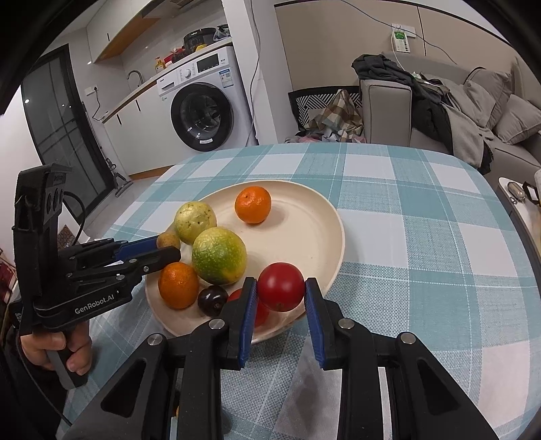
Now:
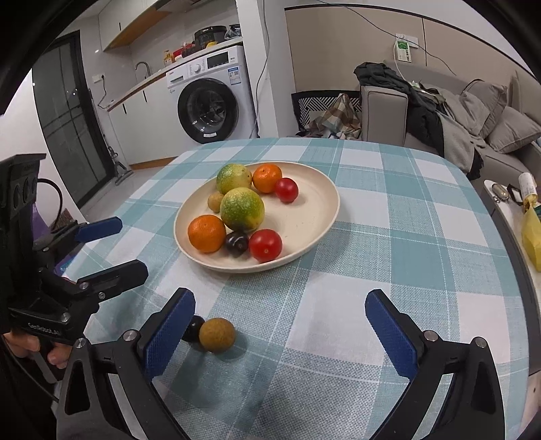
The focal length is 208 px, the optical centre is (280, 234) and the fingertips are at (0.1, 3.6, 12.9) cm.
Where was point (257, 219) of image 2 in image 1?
[235, 272]
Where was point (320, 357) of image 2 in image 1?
out of view
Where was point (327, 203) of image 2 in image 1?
[328, 238]
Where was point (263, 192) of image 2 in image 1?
[249, 222]
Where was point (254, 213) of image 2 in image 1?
[230, 266]
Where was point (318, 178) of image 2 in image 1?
[315, 201]
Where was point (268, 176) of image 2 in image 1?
[252, 204]
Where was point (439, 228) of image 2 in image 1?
[466, 261]
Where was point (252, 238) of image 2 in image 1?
[231, 296]
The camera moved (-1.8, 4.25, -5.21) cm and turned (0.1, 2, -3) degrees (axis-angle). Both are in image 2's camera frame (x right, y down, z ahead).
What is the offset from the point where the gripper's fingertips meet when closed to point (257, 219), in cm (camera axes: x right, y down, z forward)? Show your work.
Same point in image 1: (235, 272)
Lens distortion: small
With the camera's turn undone = (235, 272) rotated by (-0.1, -2, 3) degrees = (225, 270)
Shift in y = 270 − 219 = 51 px
Pixels from centre = 270 − 234 = 36 px
Depth = (focal length × move down − pixels from centre × move ahead) / shift = (208 × 4.25 − 36 × (-5.21)) / 51 = (884 − (-187.56)) / 51 = 1071.56 / 51 = 21.0 cm
Right of the camera = (x − centre x) × depth / focal length = (257 − 280) × 21.0 / 208 = -2.3 cm
Down from the camera = (y − centre y) × depth / focal length = (219 − 234) × 21.0 / 208 = -1.5 cm
From the fingertips = (right, down, depth) − fingertips = (-2.3, -1.5, 21.0) − (0.1, 3.6, 12.9) = (-2.4, -5.1, 8.1) cm
Is that point where the fingertips would close? no
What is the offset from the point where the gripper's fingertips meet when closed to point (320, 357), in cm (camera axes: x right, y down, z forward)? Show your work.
Same point in image 1: out of view, so can't triangulate
Estimated depth ≈ 13.2 cm
Right of the camera ≈ 2.9 cm
Down from the camera ≈ 9.1 cm
From the fingertips = (right, down, depth) − fingertips = (2.9, 9.1, 13.2) − (0.1, 3.6, 12.9) = (2.8, 5.5, 0.3) cm
Is that point where the fingertips would close? no
